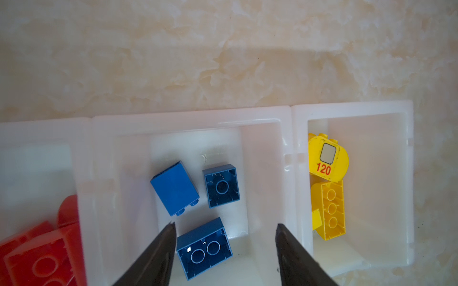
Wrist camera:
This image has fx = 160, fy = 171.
the blue plastic brick width across	5 cm.
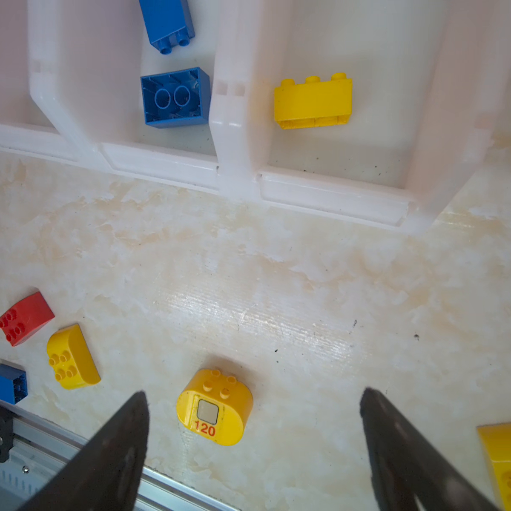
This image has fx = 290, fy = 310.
the yellow studded brick width across	5 cm.
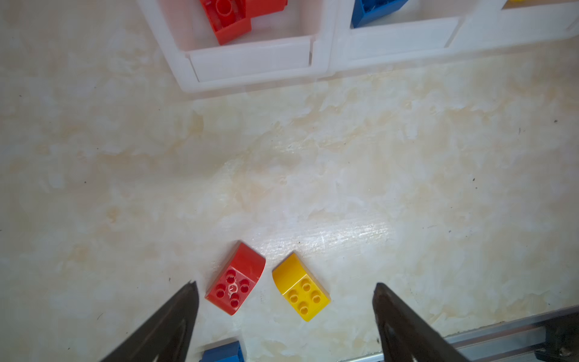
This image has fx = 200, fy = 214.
the yellow sloped brick at <300, 288> width across	3 cm.
